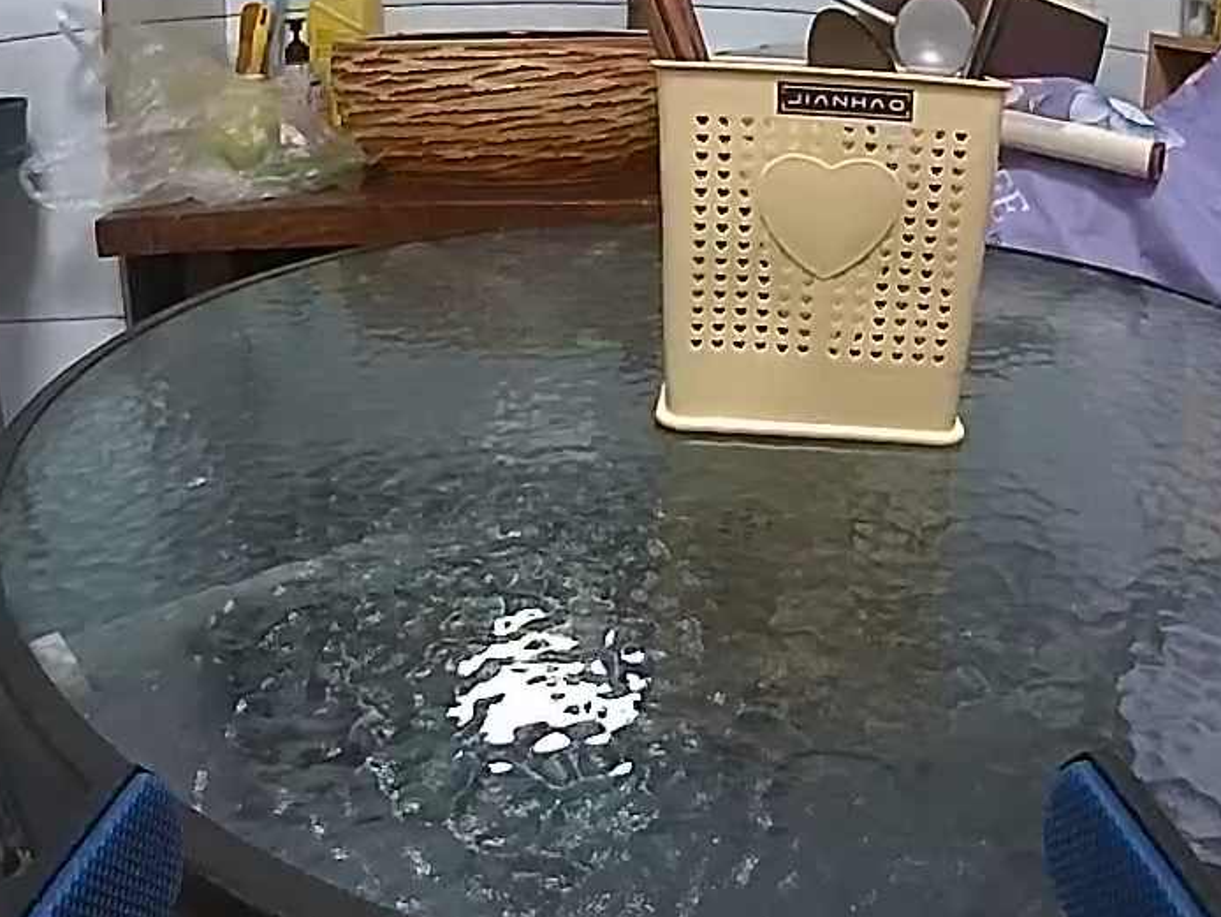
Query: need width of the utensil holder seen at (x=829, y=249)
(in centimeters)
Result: 13.0
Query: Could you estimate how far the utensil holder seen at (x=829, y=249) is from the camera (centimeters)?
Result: 42.3
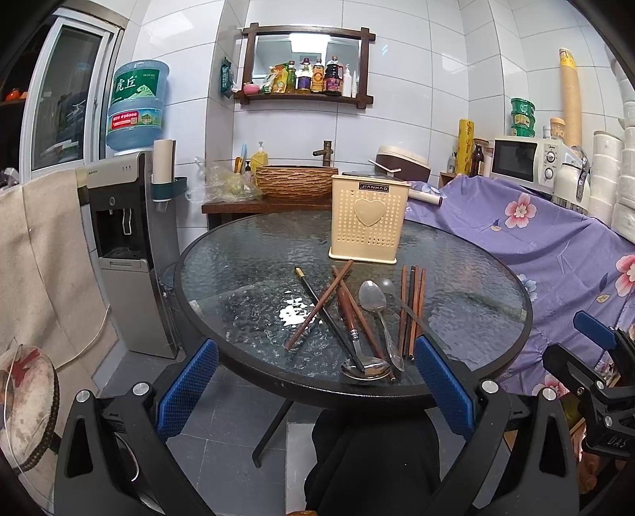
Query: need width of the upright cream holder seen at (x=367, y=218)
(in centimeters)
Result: 13.1
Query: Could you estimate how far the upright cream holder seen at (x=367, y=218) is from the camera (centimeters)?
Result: 42.7
